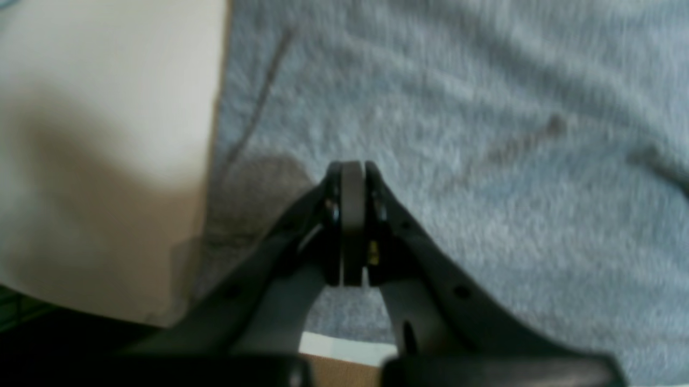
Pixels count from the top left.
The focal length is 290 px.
**Measure the straight-line distance from the surface at 673,26 to the surface at 541,43. In millimeters, please.**
69 mm.

**Next, the distance between the surface at 463,251 and the surface at 628,270. In millimeters, please.**
86 mm.

**The surface at 417,295 is how far from the camera in millimeters?**
72 mm.

**Tell me how far into the scene the surface at 463,251 sits, measured from the camera. In millimeters, please.**
158 mm.

**how far is it the surface at 417,295 to the surface at 352,156
In millimeters, please.**
102 mm.

**Can you tell how far the surface at 541,43 is from the camera in millimeters?**
152 mm.

